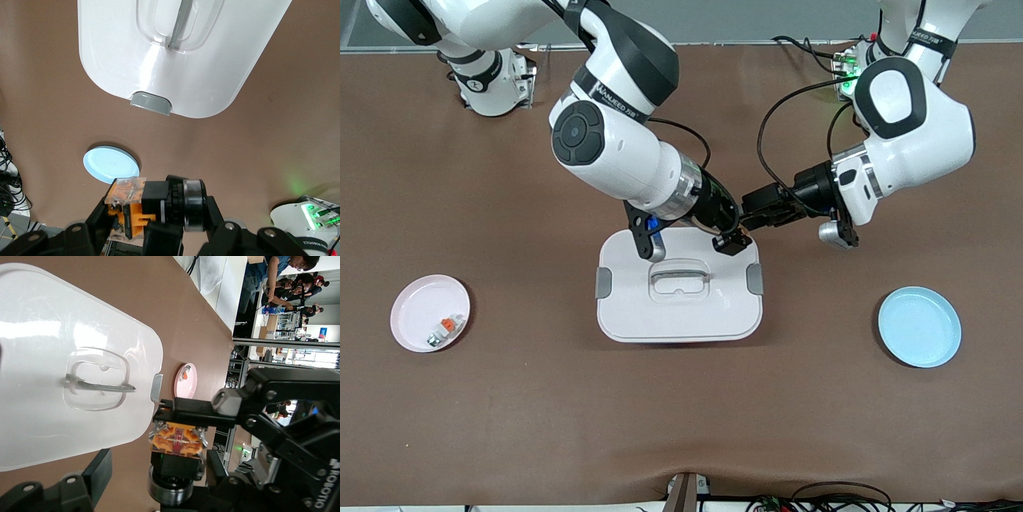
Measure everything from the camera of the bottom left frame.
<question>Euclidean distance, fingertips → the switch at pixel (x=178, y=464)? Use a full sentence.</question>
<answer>Measured at the fingertips, my distance to the switch at pixel (x=178, y=464) is 16 mm.</answer>
